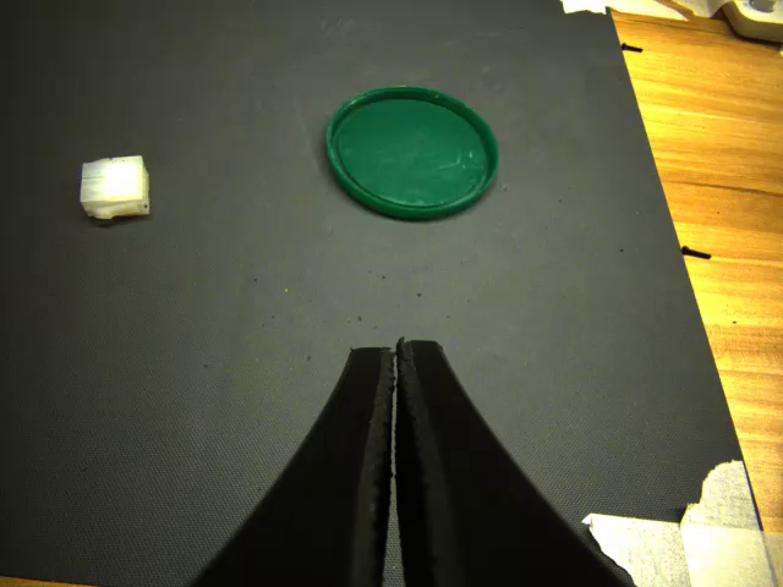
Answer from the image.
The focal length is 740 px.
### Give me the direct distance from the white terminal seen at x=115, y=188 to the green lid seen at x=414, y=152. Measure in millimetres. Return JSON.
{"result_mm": 160}

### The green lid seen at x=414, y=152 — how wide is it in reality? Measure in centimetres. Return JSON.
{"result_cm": 9.7}

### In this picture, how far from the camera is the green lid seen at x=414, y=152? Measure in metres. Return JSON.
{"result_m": 0.421}

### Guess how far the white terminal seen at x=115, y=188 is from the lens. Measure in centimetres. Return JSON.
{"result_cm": 36.2}

